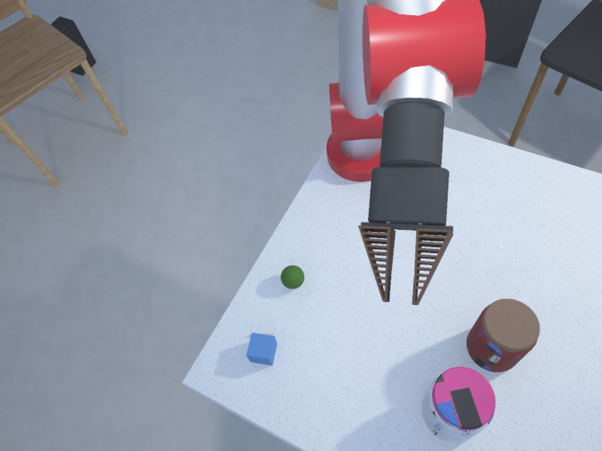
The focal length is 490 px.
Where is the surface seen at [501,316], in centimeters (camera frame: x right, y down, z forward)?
(29.1, 13.2, 71.5)

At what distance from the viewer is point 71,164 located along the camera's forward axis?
7.305ft

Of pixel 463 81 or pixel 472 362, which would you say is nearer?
pixel 463 81

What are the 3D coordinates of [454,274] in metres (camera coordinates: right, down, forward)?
(0.275, 0.088, 0.880)

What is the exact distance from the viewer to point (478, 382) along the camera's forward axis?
2.220 ft

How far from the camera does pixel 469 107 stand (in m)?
2.20

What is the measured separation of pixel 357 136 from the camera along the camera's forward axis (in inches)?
35.75

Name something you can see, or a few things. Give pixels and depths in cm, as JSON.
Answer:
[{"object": "jar", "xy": [458, 404], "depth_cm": 66.4}, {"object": "ball", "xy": [292, 276], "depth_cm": 86.0}, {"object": "block", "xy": [262, 349], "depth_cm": 80.0}]

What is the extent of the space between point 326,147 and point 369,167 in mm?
103

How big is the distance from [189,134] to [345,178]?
1432mm

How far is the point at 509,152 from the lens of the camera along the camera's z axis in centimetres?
100.8

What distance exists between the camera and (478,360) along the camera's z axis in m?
0.77

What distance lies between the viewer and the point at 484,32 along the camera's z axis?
0.50 m

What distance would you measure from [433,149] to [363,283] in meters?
0.41

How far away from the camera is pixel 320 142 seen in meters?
2.17

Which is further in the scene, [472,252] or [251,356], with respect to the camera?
[472,252]

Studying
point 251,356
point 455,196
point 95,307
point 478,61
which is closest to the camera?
point 478,61

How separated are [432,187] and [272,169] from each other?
5.353ft
